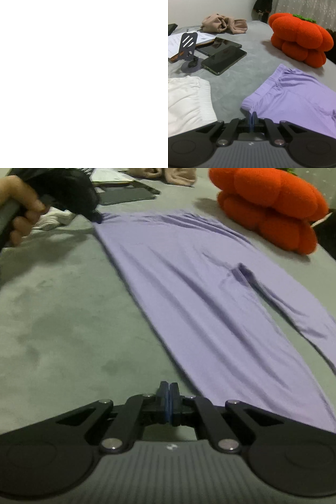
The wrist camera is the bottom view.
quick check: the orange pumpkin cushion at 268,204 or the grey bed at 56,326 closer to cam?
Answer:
The closer one is the grey bed.
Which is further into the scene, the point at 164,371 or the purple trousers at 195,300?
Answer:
The purple trousers at 195,300, it's more distant.
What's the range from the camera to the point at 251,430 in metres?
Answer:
Its depth is about 0.062 m.
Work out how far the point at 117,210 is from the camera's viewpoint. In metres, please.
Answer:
The point at 117,210 sits about 0.381 m away.
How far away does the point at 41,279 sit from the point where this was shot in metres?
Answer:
About 0.213 m from the camera.
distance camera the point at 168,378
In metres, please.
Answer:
The point at 168,378 sits about 0.175 m away.
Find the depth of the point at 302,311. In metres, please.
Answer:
That's 0.290 m.
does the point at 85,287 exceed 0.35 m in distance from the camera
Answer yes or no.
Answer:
No
